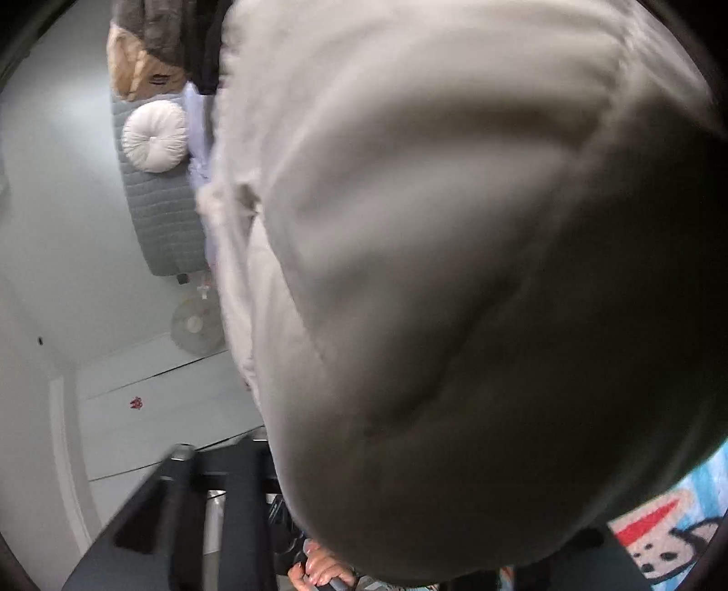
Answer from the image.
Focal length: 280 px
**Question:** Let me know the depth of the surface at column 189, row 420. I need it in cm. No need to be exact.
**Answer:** Roughly 177 cm from the viewpoint.

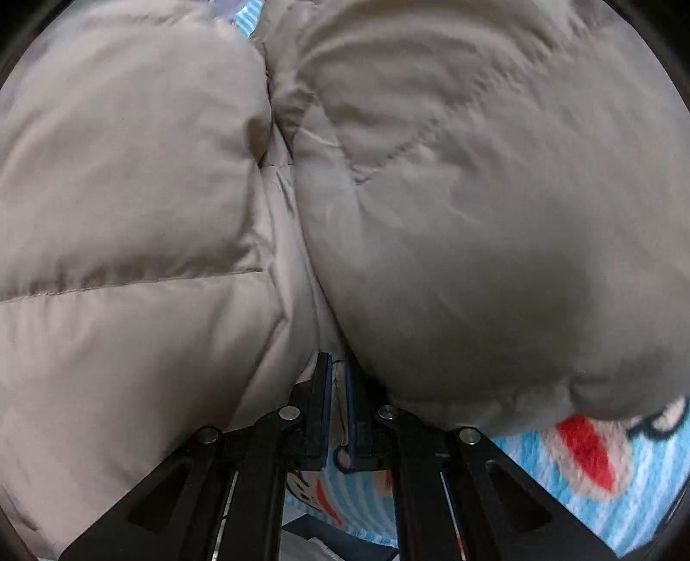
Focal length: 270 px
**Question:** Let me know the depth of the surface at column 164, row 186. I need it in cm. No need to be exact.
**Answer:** Roughly 8 cm from the viewpoint.

